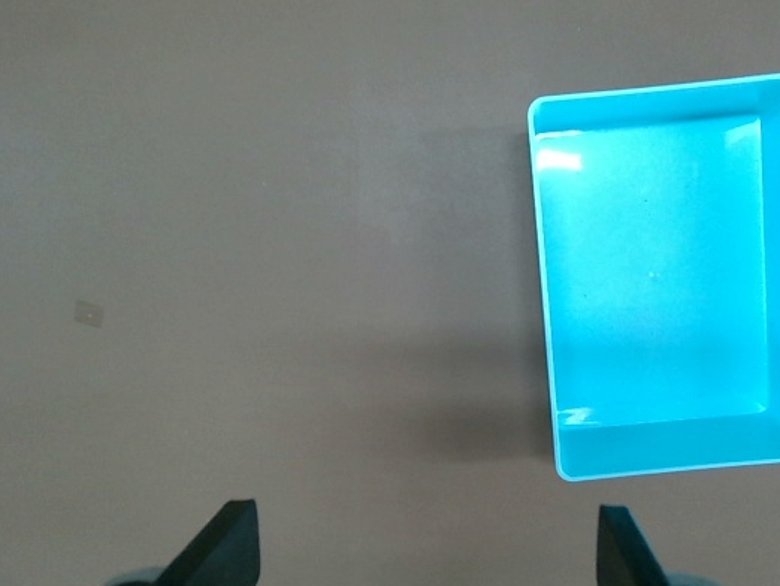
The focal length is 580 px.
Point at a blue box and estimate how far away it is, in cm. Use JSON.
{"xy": [685, 198], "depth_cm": 56.0}
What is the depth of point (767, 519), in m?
0.595
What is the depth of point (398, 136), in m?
0.558
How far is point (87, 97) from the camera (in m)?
0.559
